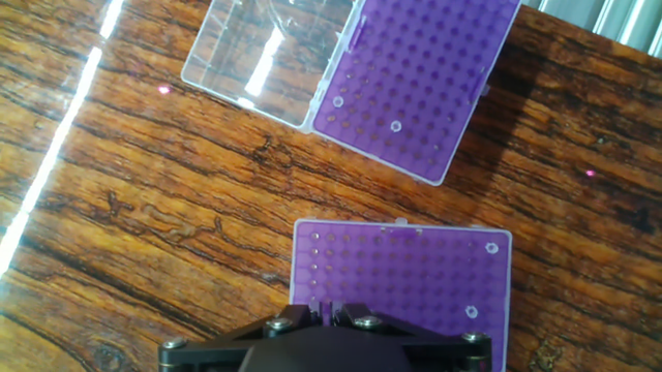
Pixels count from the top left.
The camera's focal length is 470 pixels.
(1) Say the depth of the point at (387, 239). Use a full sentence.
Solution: The point at (387, 239) sits 10.5 inches from the camera.
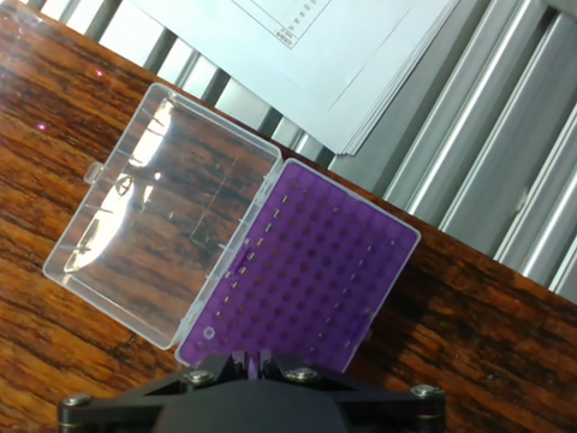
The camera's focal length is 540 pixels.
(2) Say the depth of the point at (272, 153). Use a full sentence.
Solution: The point at (272, 153) sits 12.8 inches from the camera.
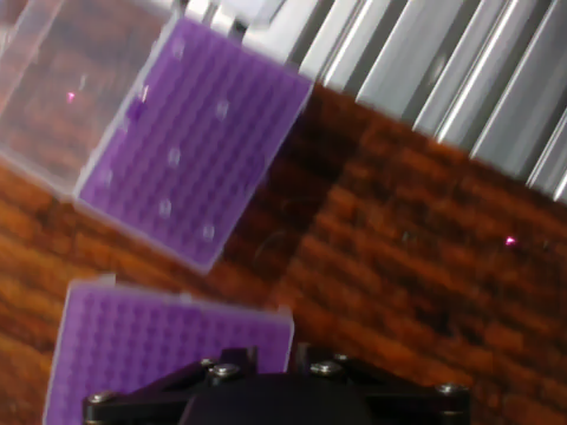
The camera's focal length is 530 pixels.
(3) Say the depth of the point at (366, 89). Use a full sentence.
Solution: The point at (366, 89) sits 13.0 inches from the camera.
